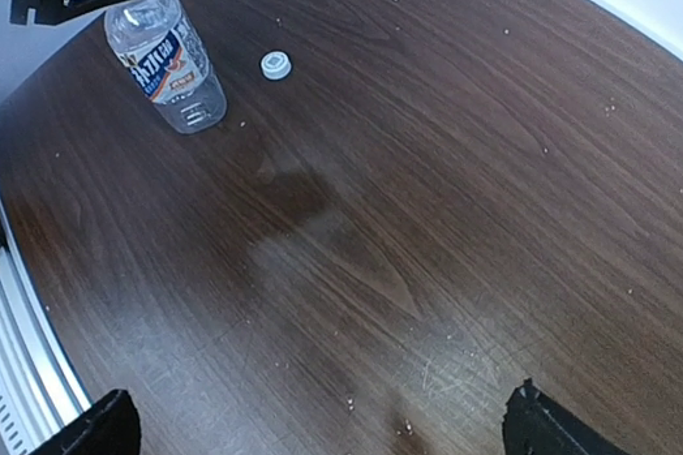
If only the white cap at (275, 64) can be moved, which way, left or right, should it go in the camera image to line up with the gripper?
Right
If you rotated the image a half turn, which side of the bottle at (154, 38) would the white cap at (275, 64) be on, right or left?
Left
